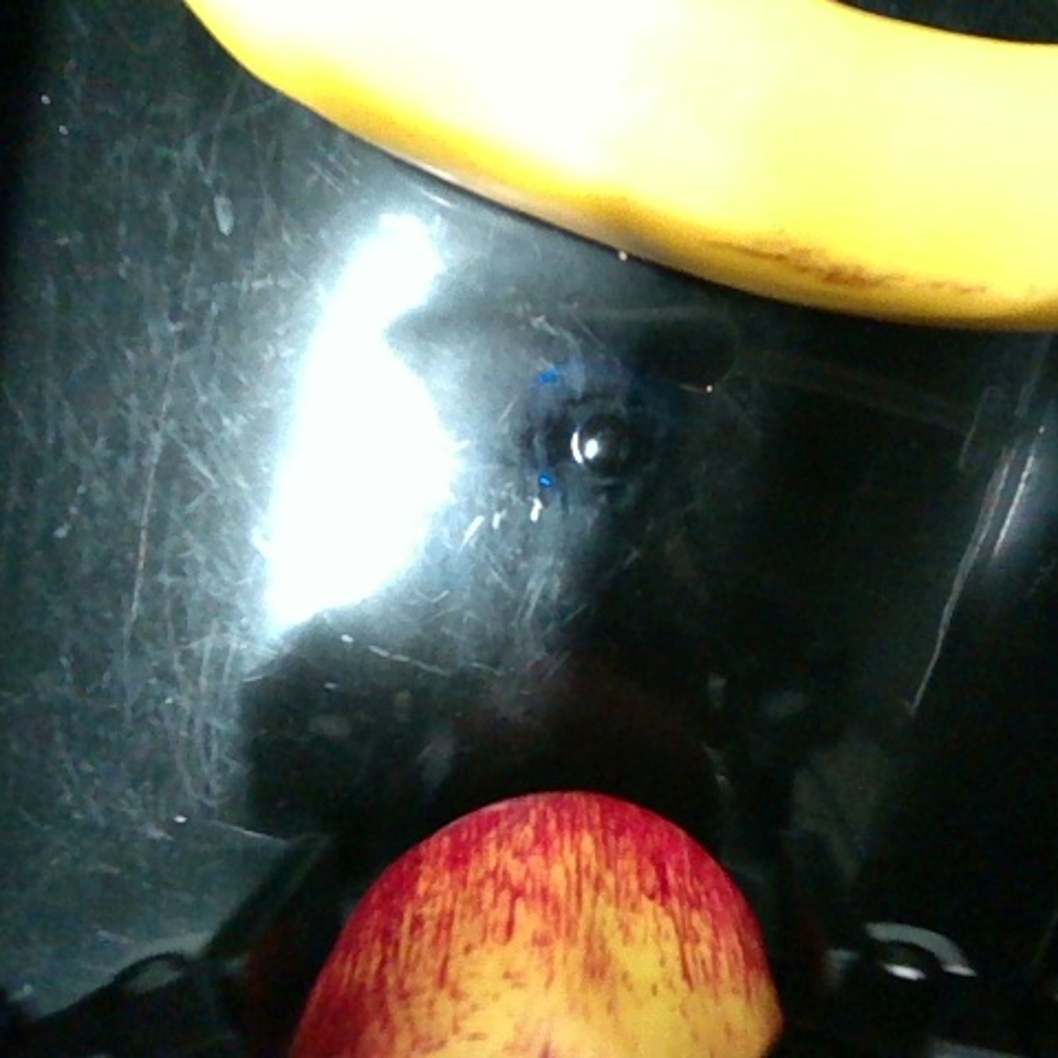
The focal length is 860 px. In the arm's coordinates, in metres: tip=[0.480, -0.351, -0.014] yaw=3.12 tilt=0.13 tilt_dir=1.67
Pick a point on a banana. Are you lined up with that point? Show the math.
Banana: at (785, 155)
Going straight down, the gripper lands at: (561, 861)
Gap right in the image: about 0.031 m
Gap up in the image: about 0.117 m
Image right, in the arm's axes = (cos(yaw), sin(yaw)) = (cos(3.12), sin(3.12)) = (-1.000, 0.022)
Image up, in the arm's axes = (-sin(yaw), cos(yaw)) = (-0.022, -1.000)
Move = gap right * image right + gap up * image up = 0.031 * (-1.000, 0.022) + 0.117 * (-0.022, -1.000) = (-0.034, -0.116) m
Goal = tip + move = (0.480, -0.351) + (-0.034, -0.116) = (0.446, -0.467) m
Distance to move = sqrt((-0.034)^2 + (-0.116)^2) = 0.121 m
Lined up (within 0.02 m)? 0.121 >= 0.02, so no
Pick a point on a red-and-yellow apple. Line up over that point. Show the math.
Red-and-yellow apple: at (543, 926)
Going straight down, the gripper lands at: (561, 861)
Gap right in the image: about 0.001 m
Gap up in the image: about 0.027 m (measured in the arm's xy plane; from this camera angle, the point appears below the landing spot)
Image right, in the arm's axes = (cos(yaw), sin(yaw)) = (cos(3.12), sin(3.12)) = (-1.000, 0.022)
Image up, in the arm's axes = (-sin(yaw), cos(yaw)) = (-0.022, -1.000)
Move = gap right * image right + gap up * image up = 0.001 * (-1.000, 0.022) + 0.027 * (-0.022, -1.000) = (-0.002, -0.027) m
Goal = tip + move = (0.480, -0.351) + (-0.002, -0.027) = (0.478, -0.378) m
Distance to move = sqrt((-0.002)^2 + (-0.027)^2) = 0.027 m
Lined up to begin with (within 0.02 m)? 0.027 >= 0.02, so no
